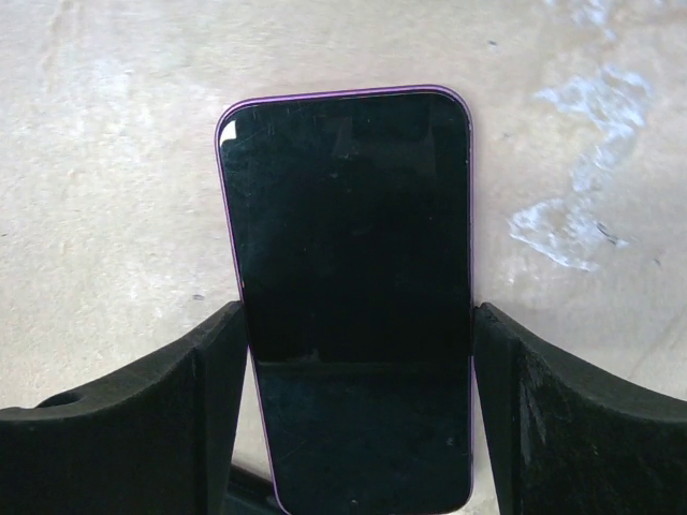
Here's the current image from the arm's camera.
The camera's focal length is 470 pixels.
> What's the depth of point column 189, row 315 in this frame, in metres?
0.157 metres from the camera.
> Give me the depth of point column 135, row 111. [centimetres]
The depth is 13.6 centimetres.
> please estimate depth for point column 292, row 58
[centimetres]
I'd say 12.8 centimetres.
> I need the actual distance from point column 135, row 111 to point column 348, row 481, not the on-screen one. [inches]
5.4 inches
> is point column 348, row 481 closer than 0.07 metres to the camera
No.
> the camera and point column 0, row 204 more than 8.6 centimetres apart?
Yes.
